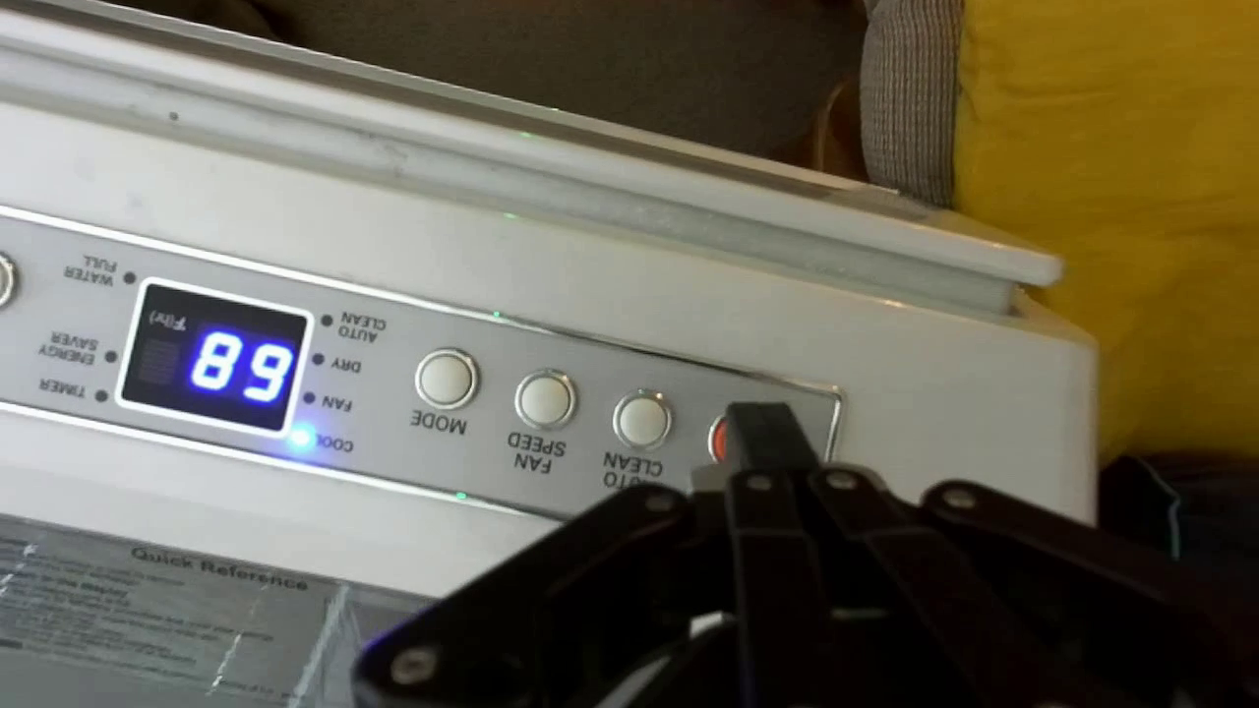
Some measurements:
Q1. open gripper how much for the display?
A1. 43 millimeters.

